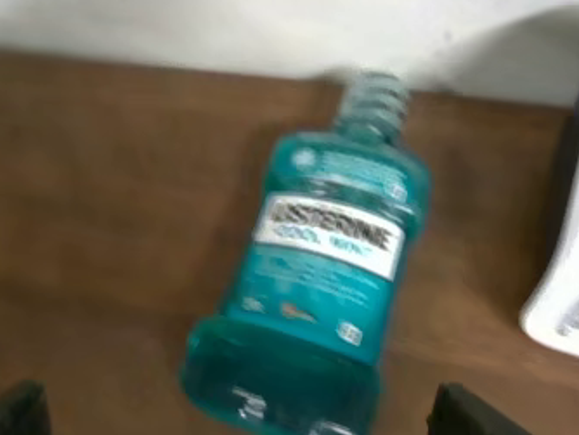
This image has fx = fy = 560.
**Relative to the TCP, is the bottle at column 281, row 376 off to the right? Yes or no?**
yes

**find the forward offset of the bottle from the fingertips along the gripper's pointing direction**
91 millimeters

